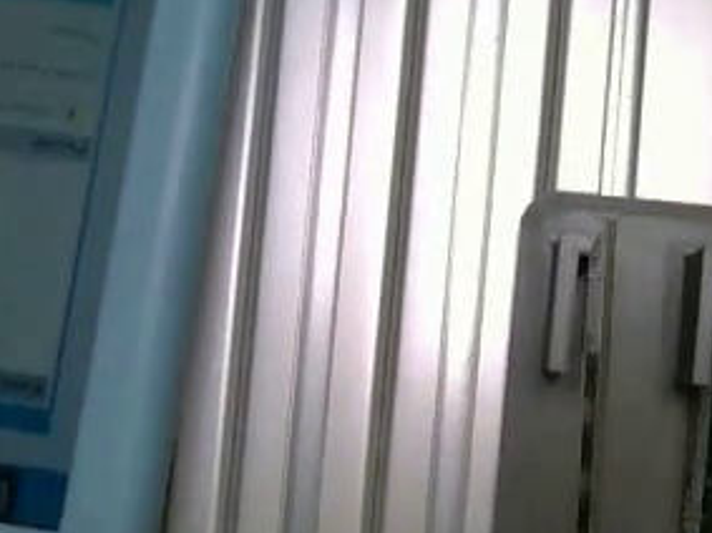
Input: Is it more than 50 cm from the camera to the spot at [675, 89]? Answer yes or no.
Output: no
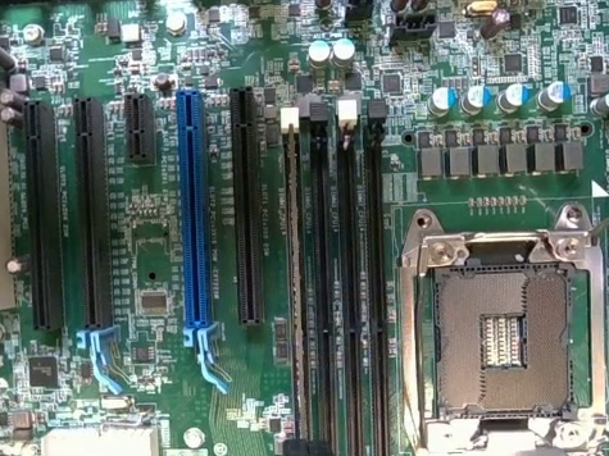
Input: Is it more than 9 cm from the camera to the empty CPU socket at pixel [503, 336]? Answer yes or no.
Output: yes
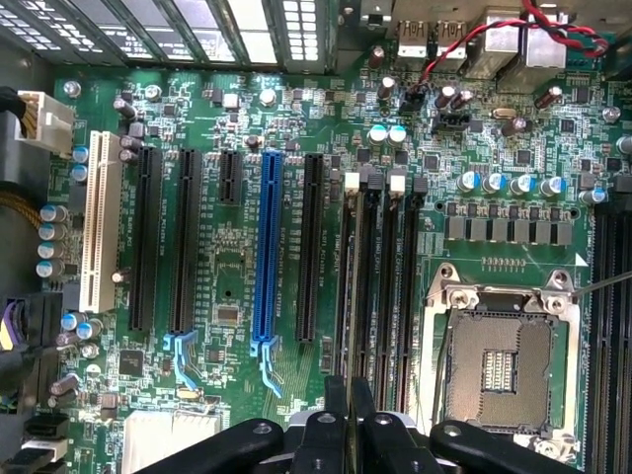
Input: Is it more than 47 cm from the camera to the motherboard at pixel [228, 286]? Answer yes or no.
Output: no
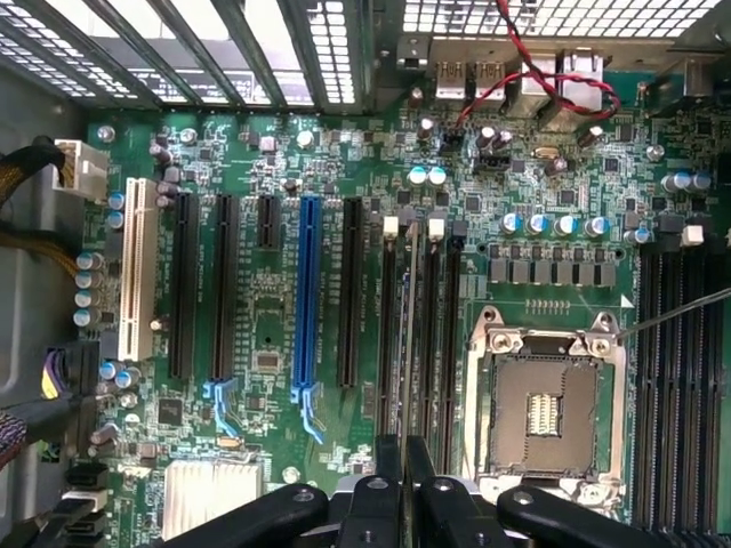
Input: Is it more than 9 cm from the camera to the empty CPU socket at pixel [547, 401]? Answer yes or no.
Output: yes
